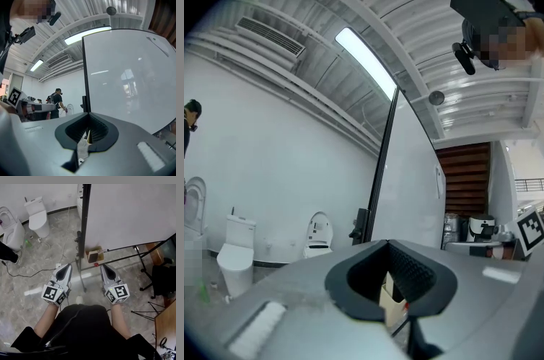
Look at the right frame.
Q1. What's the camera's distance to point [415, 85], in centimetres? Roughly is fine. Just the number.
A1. 112

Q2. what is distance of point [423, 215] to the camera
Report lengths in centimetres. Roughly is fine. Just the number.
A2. 50

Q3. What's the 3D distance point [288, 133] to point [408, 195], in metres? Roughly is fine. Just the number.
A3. 1.98

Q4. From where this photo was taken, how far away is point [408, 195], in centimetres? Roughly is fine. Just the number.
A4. 39

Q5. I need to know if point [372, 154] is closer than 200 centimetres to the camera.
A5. No.

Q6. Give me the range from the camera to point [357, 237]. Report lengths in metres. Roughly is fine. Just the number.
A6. 0.23

